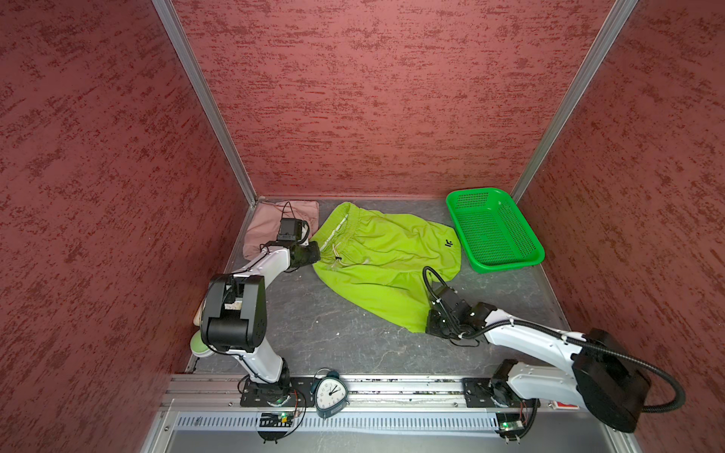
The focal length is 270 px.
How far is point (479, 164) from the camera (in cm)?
112.3
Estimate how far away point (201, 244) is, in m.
0.907
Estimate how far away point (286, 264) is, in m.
0.673
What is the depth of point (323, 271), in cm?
95.0
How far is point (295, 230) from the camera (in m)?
0.782
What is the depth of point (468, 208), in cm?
118.2
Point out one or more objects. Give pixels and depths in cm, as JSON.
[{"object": "green plastic basket", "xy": [494, 235], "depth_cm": 110.7}]
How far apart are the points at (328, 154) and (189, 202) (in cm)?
50.3
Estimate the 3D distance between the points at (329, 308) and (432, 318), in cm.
34.2
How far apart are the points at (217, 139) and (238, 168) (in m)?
0.138
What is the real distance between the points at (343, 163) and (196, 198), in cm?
53.0
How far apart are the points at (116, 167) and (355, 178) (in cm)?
76.5
